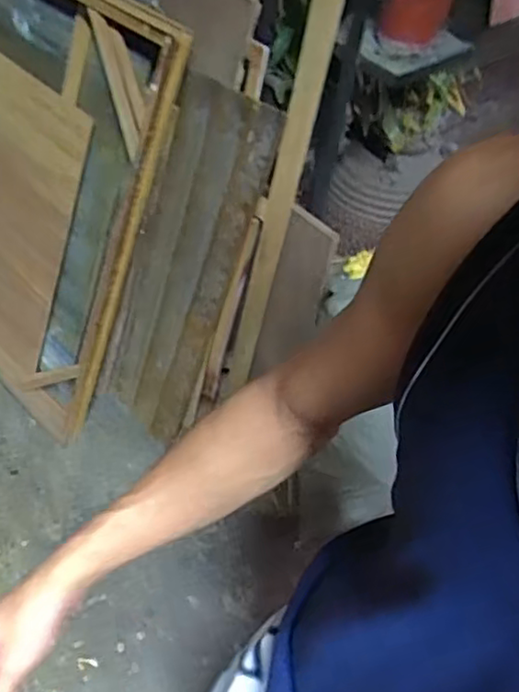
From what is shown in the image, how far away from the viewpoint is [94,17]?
124.6 cm

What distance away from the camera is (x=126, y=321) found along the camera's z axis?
1.59 m

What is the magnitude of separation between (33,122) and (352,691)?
141.3 centimetres

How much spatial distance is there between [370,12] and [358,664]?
1.06m

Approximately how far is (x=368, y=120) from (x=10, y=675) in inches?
48.17

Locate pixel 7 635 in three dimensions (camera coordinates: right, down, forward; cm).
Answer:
(-18.8, 21.5, 47.3)

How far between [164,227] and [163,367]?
1.178 ft

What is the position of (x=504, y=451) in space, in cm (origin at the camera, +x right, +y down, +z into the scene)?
(9.0, 3.9, 24.3)

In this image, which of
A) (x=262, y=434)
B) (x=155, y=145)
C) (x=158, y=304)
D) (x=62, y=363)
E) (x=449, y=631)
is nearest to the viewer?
(x=449, y=631)

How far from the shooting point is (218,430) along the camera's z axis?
485 mm

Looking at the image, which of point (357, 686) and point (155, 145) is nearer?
point (357, 686)

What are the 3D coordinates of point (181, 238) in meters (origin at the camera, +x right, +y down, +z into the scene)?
(-0.178, -0.245, 1.451)

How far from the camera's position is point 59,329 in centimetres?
169.3

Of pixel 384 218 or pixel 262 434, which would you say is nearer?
pixel 262 434

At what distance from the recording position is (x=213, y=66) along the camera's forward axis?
1.20 meters

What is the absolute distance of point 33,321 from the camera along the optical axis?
5.601 ft

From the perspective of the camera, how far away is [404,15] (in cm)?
104.6

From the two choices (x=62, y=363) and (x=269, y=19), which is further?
(x=62, y=363)

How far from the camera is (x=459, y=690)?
28.8 cm

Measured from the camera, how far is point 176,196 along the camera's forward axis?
1385 mm

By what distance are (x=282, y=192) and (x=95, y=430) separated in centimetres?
76.9

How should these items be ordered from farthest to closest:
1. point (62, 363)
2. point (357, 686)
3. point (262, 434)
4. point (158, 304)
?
point (62, 363), point (158, 304), point (262, 434), point (357, 686)

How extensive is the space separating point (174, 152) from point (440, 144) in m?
0.67
